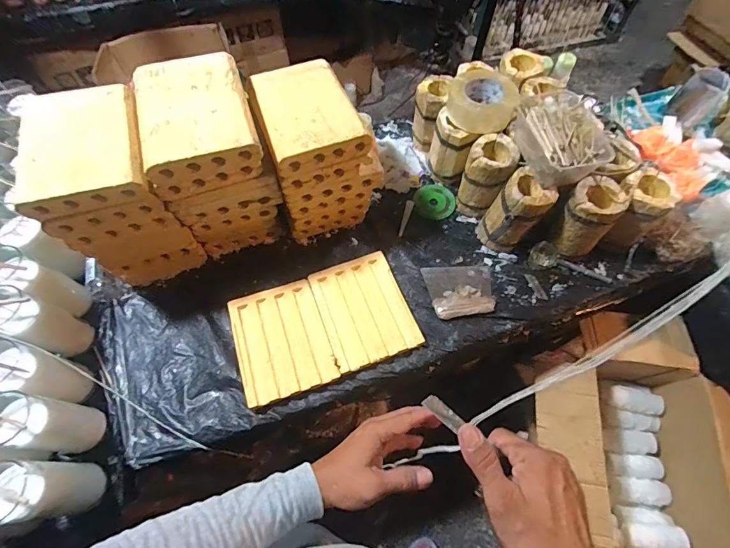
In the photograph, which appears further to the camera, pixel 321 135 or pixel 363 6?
pixel 363 6

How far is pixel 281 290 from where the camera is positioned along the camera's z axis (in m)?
0.748

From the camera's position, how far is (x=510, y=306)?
29.29 inches

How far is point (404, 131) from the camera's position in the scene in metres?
0.948

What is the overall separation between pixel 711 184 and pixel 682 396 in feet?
1.663

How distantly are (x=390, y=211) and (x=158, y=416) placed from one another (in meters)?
0.584

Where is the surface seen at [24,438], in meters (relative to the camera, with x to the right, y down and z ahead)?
(-0.445, 0.215, 0.506)

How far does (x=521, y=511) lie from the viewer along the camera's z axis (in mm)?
295

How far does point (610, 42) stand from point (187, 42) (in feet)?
7.069

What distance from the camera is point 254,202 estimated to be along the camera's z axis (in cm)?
68.9

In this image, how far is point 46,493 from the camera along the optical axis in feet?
1.584

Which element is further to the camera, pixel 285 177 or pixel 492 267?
pixel 492 267

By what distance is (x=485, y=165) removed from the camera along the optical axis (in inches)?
28.24

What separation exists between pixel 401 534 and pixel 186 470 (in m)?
0.718

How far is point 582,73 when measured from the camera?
2.067 meters

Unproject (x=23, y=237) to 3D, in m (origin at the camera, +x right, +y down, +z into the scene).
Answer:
(-0.553, -0.059, 0.626)

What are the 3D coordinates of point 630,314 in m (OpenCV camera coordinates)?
(0.614, 0.094, 0.893)

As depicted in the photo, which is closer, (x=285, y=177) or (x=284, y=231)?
(x=285, y=177)

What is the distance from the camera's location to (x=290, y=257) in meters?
0.799

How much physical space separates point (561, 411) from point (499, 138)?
569mm

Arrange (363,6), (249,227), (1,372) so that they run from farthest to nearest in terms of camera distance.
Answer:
(363,6) → (249,227) → (1,372)

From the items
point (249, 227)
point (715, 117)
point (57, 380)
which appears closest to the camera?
point (57, 380)

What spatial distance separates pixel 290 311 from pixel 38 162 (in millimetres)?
428
